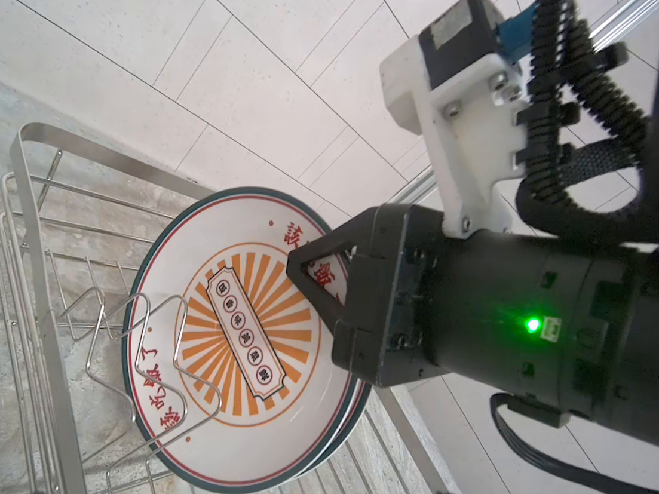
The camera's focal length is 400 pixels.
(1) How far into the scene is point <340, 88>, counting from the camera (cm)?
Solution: 63
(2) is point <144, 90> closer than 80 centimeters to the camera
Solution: yes
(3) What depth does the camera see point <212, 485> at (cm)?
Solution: 22
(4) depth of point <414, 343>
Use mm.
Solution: 193
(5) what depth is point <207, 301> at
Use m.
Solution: 0.28
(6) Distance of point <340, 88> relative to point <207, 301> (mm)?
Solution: 444
